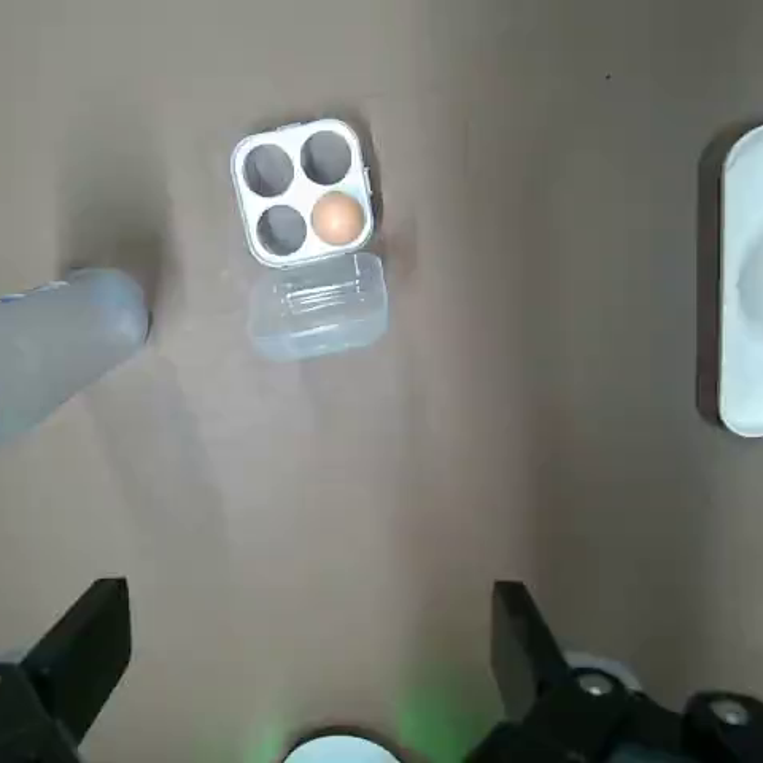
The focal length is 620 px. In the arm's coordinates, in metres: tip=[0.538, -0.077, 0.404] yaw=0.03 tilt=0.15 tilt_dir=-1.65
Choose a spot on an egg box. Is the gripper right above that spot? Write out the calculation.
Egg box: pixel (286, 167)
Spot straight below the gripper: (353, 322)
Offset right in the picture: about -0.052 m
Offset up in the picture: about 0.129 m
Picture right, in the arm's axes = (cos(yaw), sin(yaw)) = (cos(0.03), sin(0.03)) = (1.000, 0.030)
Picture up, in the arm's axes = (-sin(yaw), cos(yaw)) = (-0.030, 1.000)
Move = offset right * picture right + offset up * picture up = -0.052 * (1.000, 0.030) + 0.129 * (-0.030, 1.000) = (-0.056, 0.127) m
Goal = tip + move = (0.538, -0.077) + (-0.056, 0.127) = (0.482, 0.050) m
Length of the move = sqrt((-0.056)^2 + 0.127^2) = 0.139 m
Lined up (within 0.02 m)? 0.139 >= 0.02, so no
